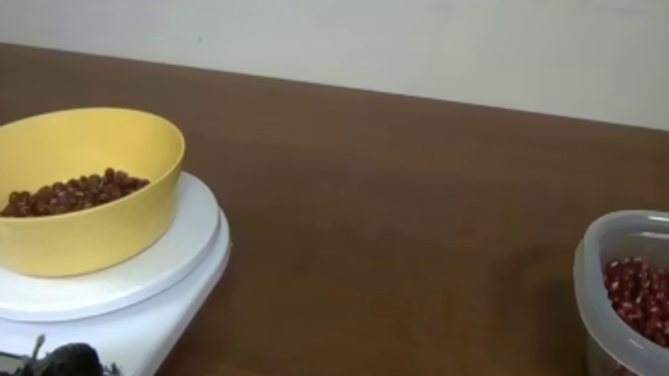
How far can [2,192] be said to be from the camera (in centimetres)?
36.3

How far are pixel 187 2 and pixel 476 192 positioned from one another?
38.2cm

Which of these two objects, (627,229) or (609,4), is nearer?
(627,229)

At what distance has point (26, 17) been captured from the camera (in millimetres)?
717

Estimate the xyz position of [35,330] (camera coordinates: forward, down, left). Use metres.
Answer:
(0.312, 0.070, 0.145)

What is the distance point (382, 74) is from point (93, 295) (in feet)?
1.285

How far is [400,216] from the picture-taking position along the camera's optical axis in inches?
17.27

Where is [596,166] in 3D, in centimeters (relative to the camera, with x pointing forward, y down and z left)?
(50.1, -1.8, -22.9)

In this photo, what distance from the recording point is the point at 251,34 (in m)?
0.644

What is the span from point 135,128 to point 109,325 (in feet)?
0.416

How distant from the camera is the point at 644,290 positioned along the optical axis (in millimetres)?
295

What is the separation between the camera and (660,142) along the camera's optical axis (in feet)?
1.770

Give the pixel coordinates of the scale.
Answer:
(89, 290)

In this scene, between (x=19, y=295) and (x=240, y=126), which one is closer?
(x=19, y=295)

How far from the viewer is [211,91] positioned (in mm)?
629

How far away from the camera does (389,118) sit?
57.7 centimetres

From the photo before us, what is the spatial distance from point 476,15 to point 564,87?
0.374ft

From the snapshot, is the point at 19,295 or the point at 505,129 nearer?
the point at 19,295

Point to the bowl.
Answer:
[61,216]
